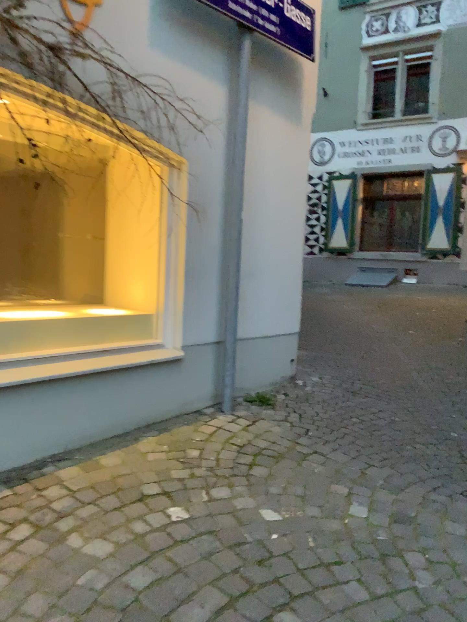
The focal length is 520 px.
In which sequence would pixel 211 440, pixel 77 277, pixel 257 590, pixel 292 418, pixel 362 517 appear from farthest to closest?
pixel 77 277 > pixel 292 418 > pixel 211 440 > pixel 362 517 > pixel 257 590

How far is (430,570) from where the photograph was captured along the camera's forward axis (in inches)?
74.6

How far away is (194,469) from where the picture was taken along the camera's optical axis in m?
2.51

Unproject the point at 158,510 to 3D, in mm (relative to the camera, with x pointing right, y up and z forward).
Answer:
(-307, -852, 2129)

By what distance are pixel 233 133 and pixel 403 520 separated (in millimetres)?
2270

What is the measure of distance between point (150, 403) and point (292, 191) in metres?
1.81

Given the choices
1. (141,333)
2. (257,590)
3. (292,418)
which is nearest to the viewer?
(257,590)

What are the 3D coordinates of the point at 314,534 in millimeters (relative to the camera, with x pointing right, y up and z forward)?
(322, -914, 2043)

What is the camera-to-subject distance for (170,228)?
9.53 feet

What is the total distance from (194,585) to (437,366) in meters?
3.84

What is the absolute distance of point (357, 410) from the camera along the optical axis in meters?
3.57

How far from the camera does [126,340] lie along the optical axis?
2.97 metres

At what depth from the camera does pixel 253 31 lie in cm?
311

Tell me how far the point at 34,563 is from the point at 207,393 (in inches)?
66.6

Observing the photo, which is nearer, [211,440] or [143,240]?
[211,440]

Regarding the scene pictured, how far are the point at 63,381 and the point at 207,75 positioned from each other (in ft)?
6.33

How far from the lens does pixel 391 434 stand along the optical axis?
317cm

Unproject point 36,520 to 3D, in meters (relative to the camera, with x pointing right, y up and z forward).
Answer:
(-0.76, -0.84, 2.00)

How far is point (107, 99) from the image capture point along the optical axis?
7.41ft

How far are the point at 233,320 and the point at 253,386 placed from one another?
23.2 inches

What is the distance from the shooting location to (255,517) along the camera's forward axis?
2.14 meters

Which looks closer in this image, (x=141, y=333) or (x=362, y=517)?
(x=362, y=517)
